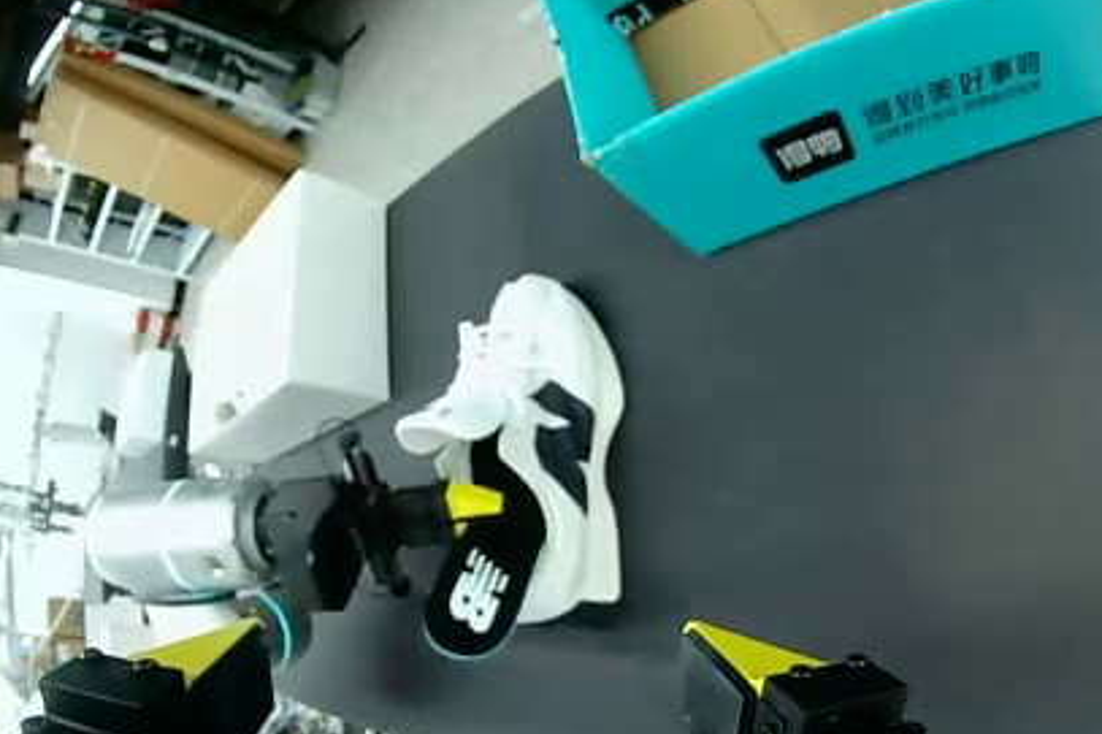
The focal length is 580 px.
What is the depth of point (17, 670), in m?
1.064
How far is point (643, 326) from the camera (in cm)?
45.2
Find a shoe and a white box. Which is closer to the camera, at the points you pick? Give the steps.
Shoe: pixel (537, 385), depth: about 43.8 cm
White box: pixel (291, 361), depth: about 59.9 cm
Depths: 43.8 < 59.9
Answer: shoe
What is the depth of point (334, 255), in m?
0.680
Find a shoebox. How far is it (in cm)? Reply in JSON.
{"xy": [838, 6], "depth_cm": 31.8}
